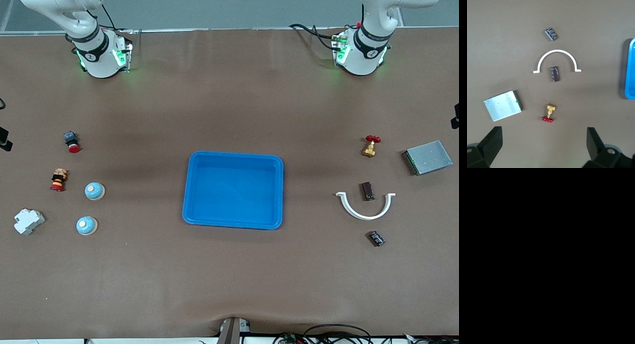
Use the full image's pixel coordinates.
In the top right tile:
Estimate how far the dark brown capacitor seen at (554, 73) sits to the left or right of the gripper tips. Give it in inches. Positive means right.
0.5
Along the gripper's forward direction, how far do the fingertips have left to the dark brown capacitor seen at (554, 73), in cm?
43.8
